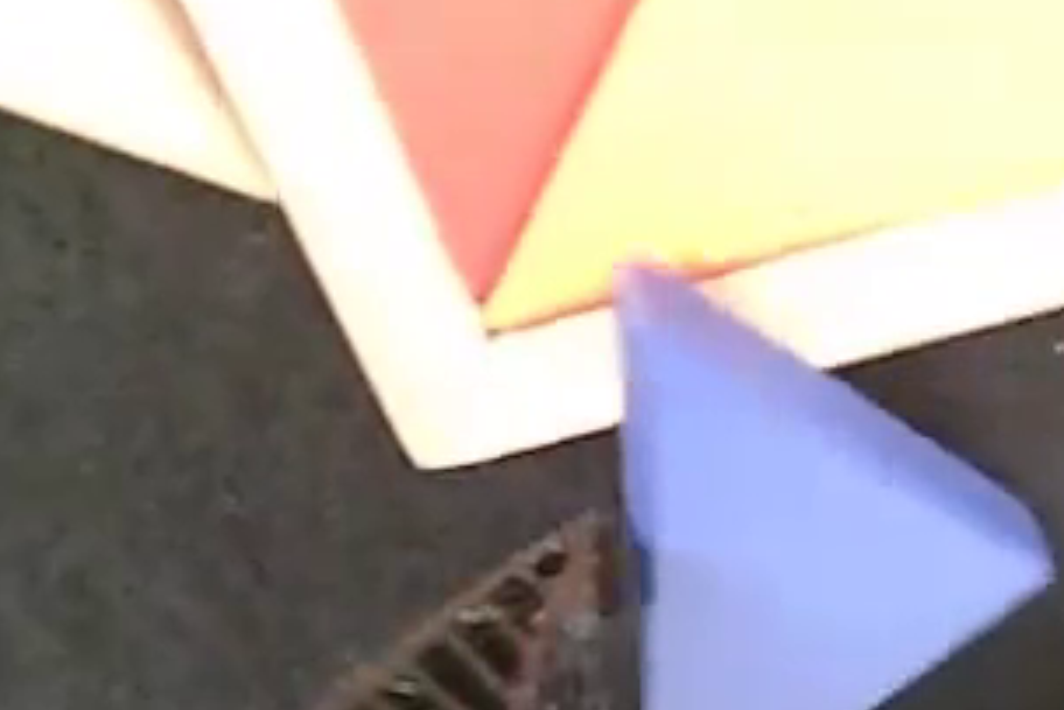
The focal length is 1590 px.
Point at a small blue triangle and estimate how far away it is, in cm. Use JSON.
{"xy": [824, 554], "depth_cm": 12.3}
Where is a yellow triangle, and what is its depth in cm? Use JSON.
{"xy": [978, 5], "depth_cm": 11.3}
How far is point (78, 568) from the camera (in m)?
0.14
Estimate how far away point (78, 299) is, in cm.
13.0
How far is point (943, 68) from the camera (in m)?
0.11
